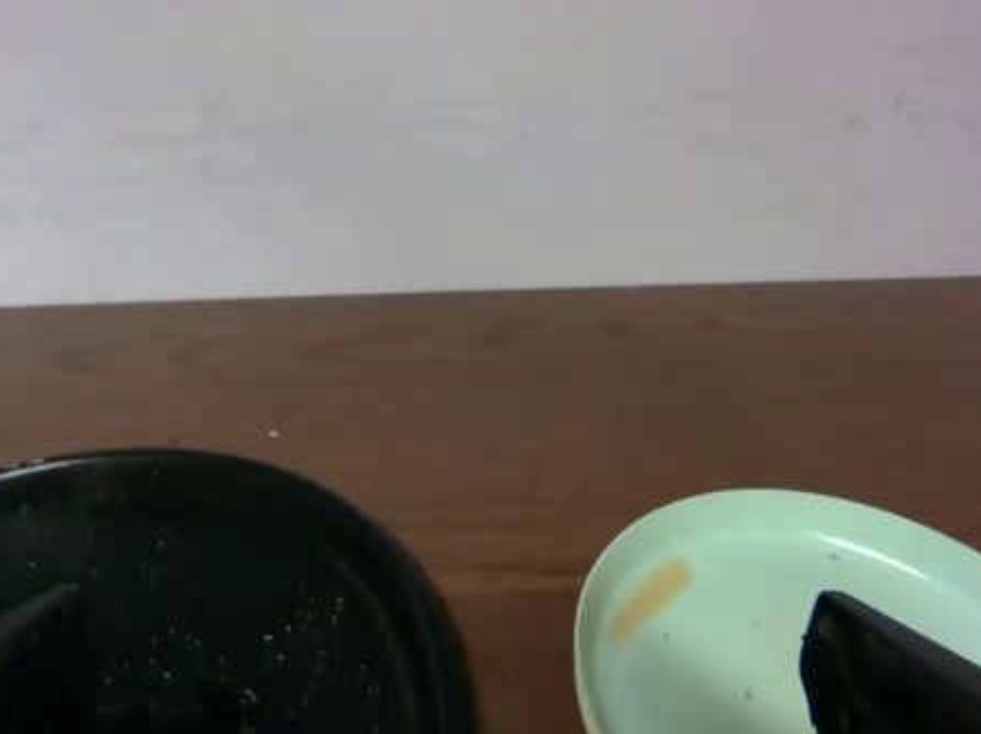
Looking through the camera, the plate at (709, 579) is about 303mm away.
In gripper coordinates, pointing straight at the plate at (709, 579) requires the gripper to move down.
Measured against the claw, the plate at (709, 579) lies right.
